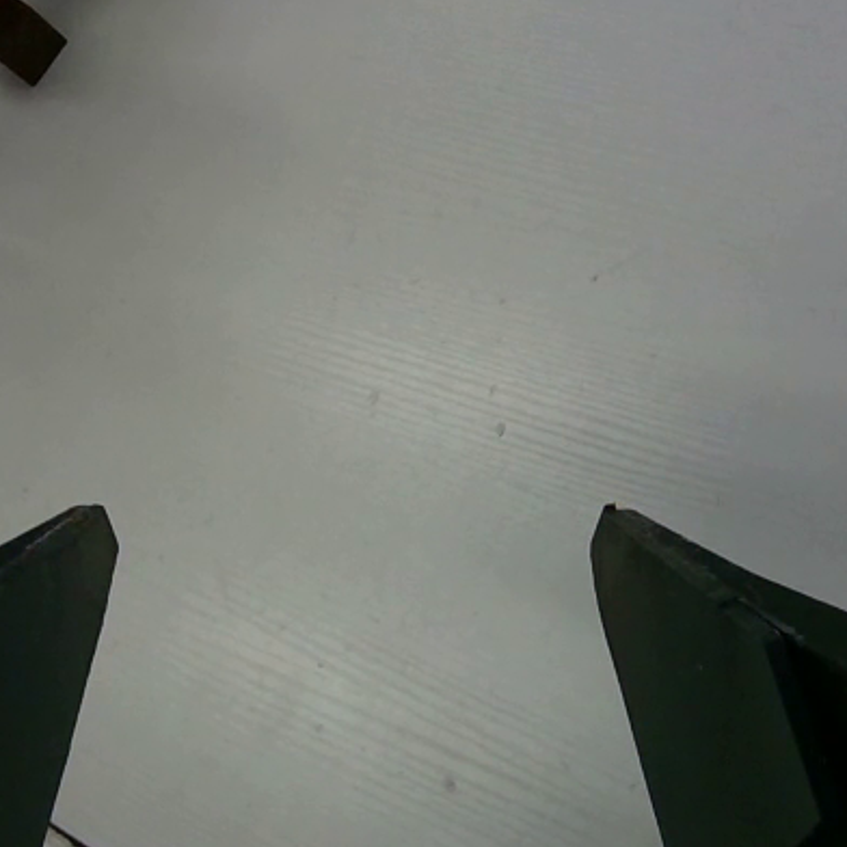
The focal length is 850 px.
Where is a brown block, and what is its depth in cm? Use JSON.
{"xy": [16, 33], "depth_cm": 40.8}
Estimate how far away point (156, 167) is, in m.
0.398
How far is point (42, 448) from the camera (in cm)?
39.0
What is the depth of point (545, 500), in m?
0.312
